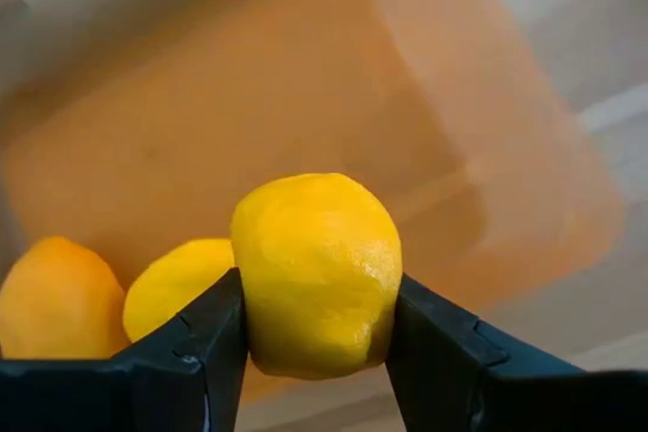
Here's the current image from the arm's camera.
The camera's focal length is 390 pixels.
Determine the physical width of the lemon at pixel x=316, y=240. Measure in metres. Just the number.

0.036

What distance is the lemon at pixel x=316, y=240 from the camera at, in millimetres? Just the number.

84

